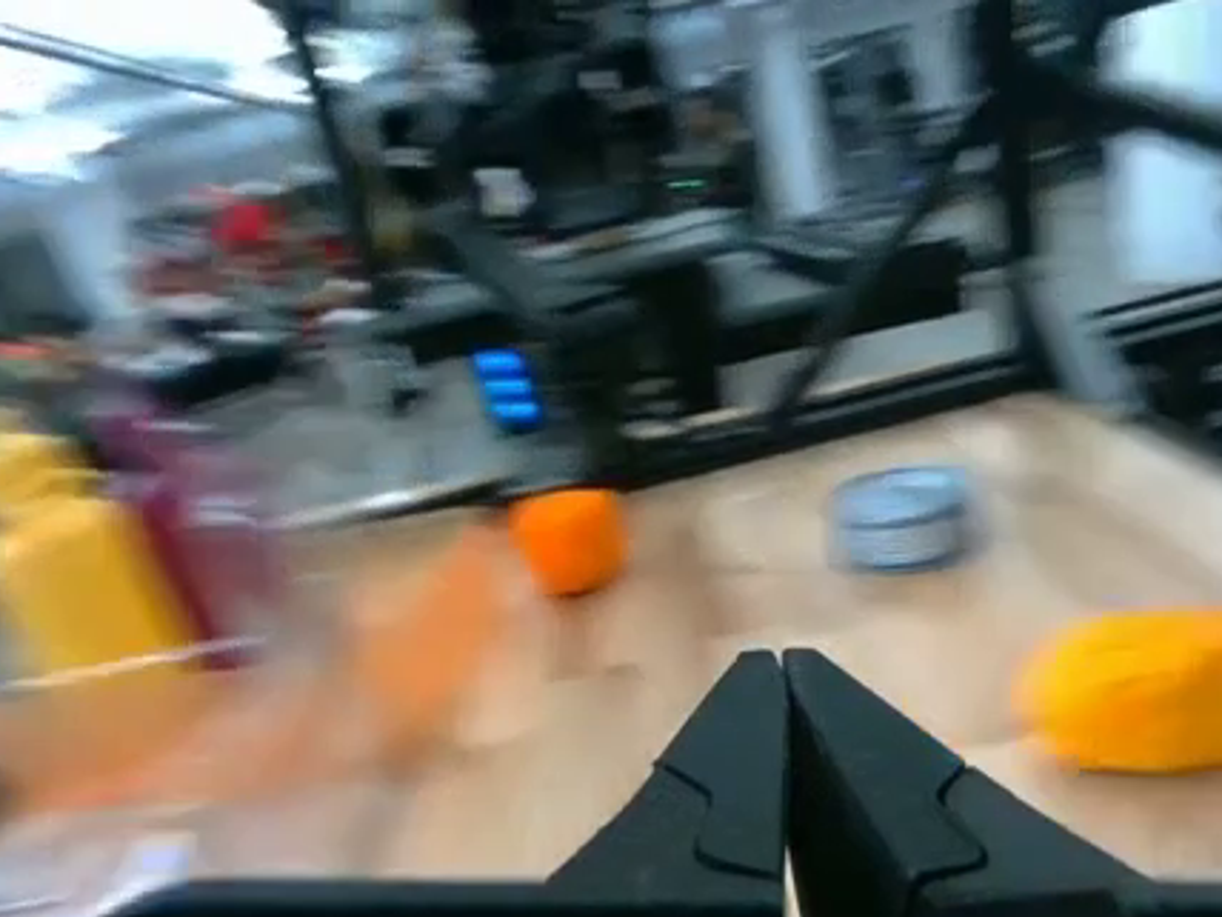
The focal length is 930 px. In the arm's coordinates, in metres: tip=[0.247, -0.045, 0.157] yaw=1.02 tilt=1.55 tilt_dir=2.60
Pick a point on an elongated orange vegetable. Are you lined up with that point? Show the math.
Elongated orange vegetable: at (1192, 689)
Where the gripper would land, going straight down: below the image
Error right in the image ≈ 0.127 m
Error up in the image ≈ 0.179 m
Image right, in the arm's axes = (cos(yaw), sin(yaw)) = (cos(1.02), sin(1.02)) = (0.523, 0.852)
Image up, in the arm's axes = (-sin(yaw), cos(yaw)) = (-0.852, 0.523)
Move = error right × image right + error up × image up = 0.127 × (0.523, 0.852) + 0.179 × (-0.852, 0.523) = (-0.086, 0.202) m
Target = tip + move = (0.247, -0.045) + (-0.086, 0.202) = (0.161, 0.157) m
Distance to move = √((-0.086)² + 0.202²) = 0.220 m
Lined up (within 0.02 m)? 0.220 ≥ 0.02, so no
